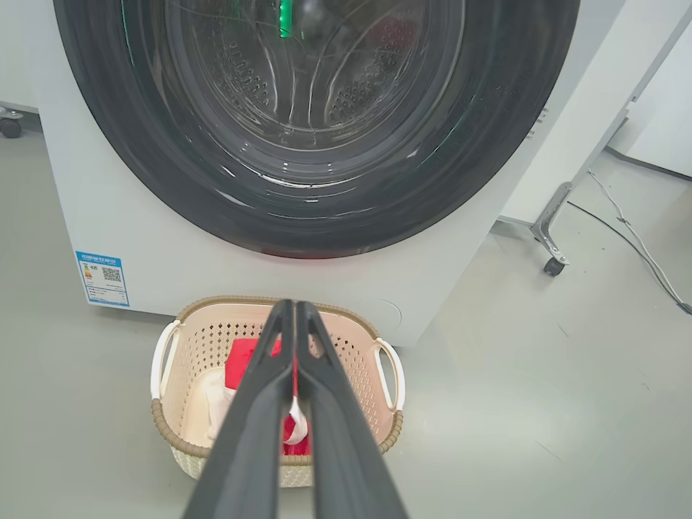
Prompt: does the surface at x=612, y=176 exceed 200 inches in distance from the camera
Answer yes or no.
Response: no

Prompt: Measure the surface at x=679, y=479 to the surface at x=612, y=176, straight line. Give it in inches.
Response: 87.4

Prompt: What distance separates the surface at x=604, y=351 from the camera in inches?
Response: 35.3

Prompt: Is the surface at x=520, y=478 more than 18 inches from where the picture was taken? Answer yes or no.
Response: yes

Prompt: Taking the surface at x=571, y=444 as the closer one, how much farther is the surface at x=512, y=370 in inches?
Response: 4.0

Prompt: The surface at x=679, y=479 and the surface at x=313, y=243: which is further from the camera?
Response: surface at x=679, y=479

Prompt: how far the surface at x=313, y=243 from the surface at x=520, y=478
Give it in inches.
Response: 18.7

